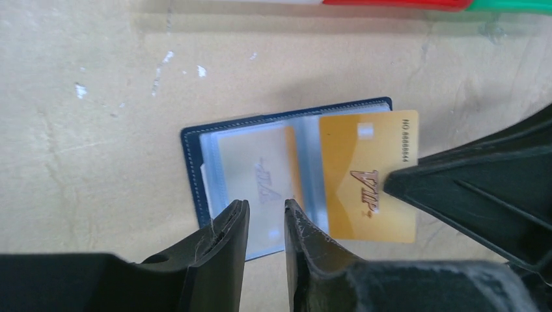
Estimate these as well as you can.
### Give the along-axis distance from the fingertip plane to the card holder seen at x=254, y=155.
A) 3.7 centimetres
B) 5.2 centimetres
B

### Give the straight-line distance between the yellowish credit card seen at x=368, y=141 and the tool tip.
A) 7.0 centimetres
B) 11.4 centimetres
A

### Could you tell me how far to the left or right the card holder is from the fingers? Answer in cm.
left by 1.0 centimetres

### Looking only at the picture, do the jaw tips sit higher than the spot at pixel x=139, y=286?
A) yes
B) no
A

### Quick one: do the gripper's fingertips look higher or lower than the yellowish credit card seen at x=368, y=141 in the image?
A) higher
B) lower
B

